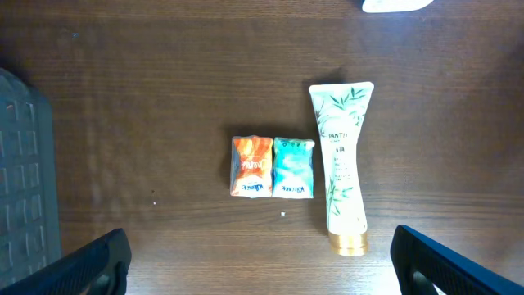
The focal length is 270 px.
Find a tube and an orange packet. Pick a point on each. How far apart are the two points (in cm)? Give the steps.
Tube: at (341, 99), depth ≈ 32.4 cm
Orange packet: at (251, 156), depth ≈ 32.7 cm
Offset across the image ≈ 12.9 cm
Depth offset = 32.7 - 32.4 = 0.3 cm
Straight-line distance = sqrt(offset across the image^2 + depth offset^2) = sqrt(12.9^2 + 0.3^2) = 12.9 cm
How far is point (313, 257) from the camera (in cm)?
36.6
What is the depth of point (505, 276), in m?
0.38
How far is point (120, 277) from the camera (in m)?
0.09
